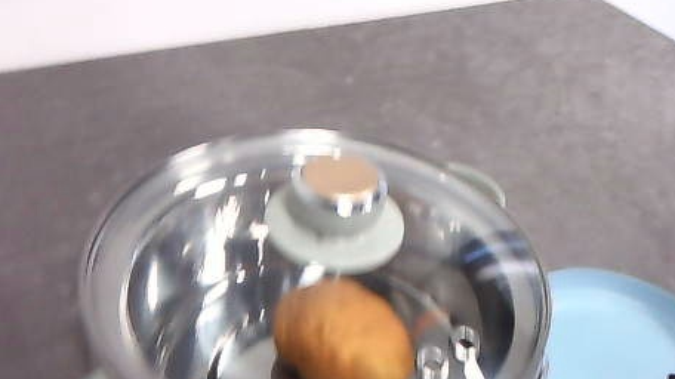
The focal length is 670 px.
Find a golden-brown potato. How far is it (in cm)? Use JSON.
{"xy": [344, 338], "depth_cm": 37.1}
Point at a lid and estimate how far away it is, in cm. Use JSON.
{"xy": [239, 222], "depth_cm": 41.5}
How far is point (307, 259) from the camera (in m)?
0.32
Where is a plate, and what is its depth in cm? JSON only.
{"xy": [623, 333], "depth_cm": 55.2}
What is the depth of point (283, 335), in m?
0.39
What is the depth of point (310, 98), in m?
0.75
